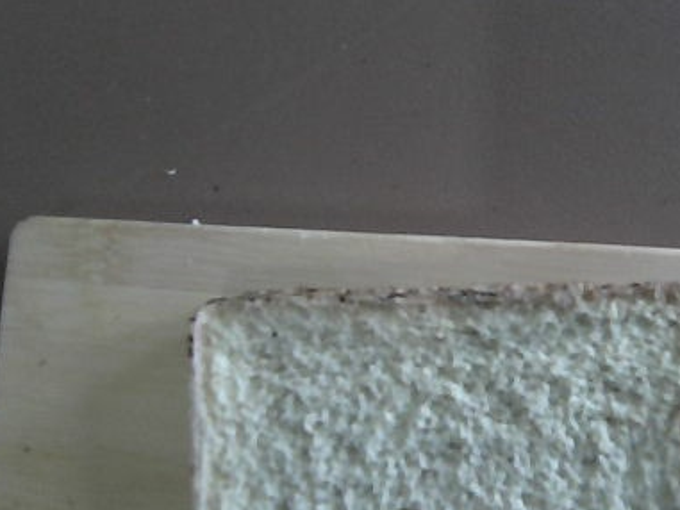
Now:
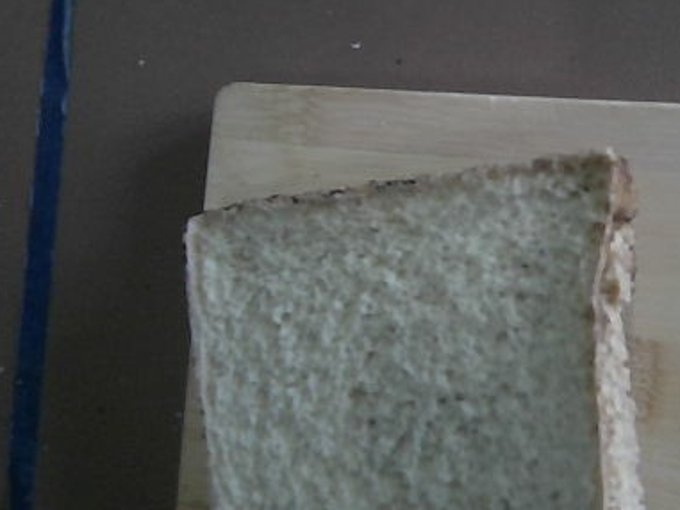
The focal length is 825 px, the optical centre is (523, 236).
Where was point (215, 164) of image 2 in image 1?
[8, 305]
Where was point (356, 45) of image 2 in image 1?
[171, 171]
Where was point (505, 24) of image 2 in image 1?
[325, 152]
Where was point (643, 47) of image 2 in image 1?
[464, 177]
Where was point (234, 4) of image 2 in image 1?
[43, 128]
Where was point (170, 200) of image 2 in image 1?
out of view
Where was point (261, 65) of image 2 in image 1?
[70, 192]
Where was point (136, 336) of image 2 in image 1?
out of view
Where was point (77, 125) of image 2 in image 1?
out of view
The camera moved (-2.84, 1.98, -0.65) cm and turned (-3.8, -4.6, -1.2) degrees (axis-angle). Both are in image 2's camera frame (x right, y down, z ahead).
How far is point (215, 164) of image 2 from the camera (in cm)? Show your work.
Match in image 1: (8, 305)
Lens distortion: small
Corrected for the turn = (8, 305) rotated by (3.8, 4.6, 1.2) degrees = (96, 239)
Parallax in x = 96 - 215 = -119 px
Pixels from centre = 96 - 523 = -427 px
Depth = (focal length * move right - pixels from centre * move ahead) / parallax = (825 * (-2.84) - (-427) * (-0.65)) / (-119) = (-2343 - 277.55) / (-119) = -2620.55 / (-119) = 22.0 cm
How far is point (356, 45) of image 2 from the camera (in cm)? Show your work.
Match in image 1: (171, 171)
Lens distortion: small
Corrected for the turn = (171, 171) rotated by (3.8, 4.6, 1.2) degrees = (246, 112)
Parallax in x = 246 - 356 = -110 px
Pixels from centre = 246 - 523 = -277 px
Depth = (focal length * move right - pixels from centre * move ahead) / parallax = (825 * (-2.84) - (-277) * (-0.65)) / (-110) = (-2343 - 180.05) / (-110) = -2523.05 / (-110) = 22.9 cm
